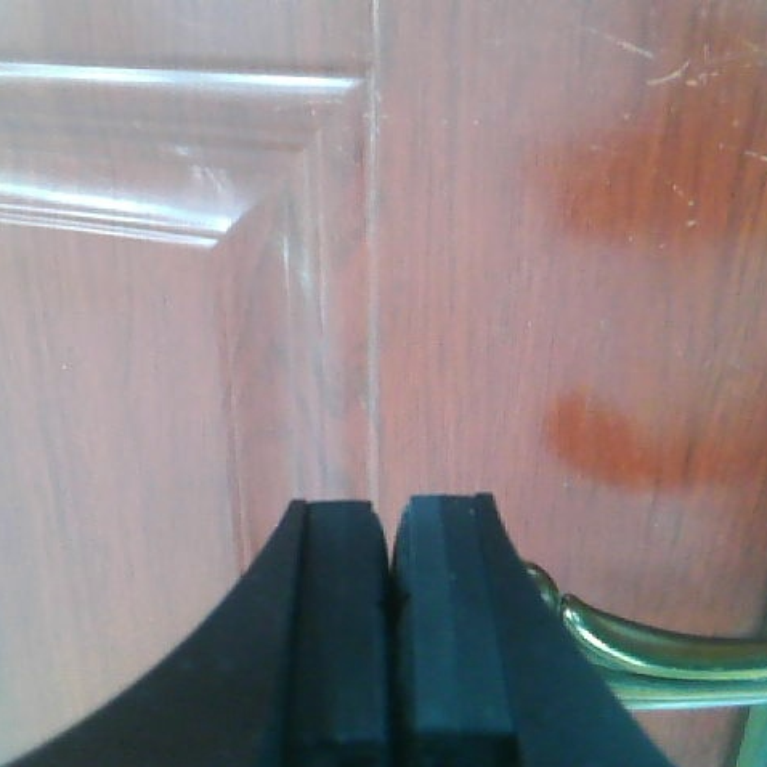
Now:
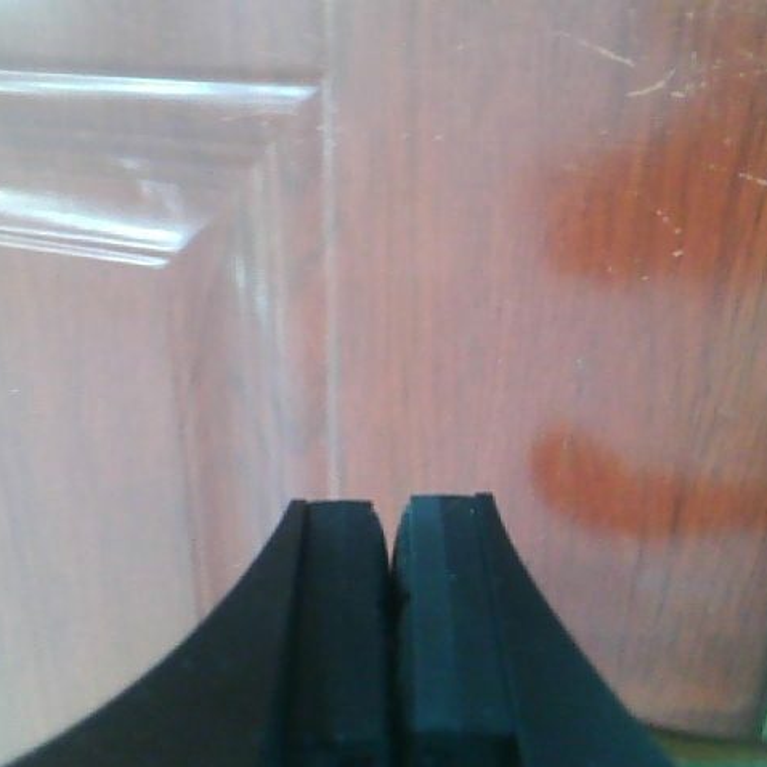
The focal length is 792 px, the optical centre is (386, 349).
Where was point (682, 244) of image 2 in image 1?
[695, 215]
